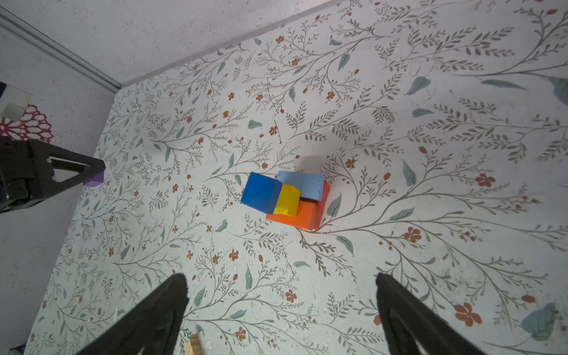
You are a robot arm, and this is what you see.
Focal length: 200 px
[request] Is the straight-line distance from the robot's fingertips to the yellow block at (288, 198) more than 6 centimeters? (Y/N)
[reply] Y.
[request] Horizontally, is the gripper to the left or right of the orange block at (302, 221) in the frame?
[reply] Left.
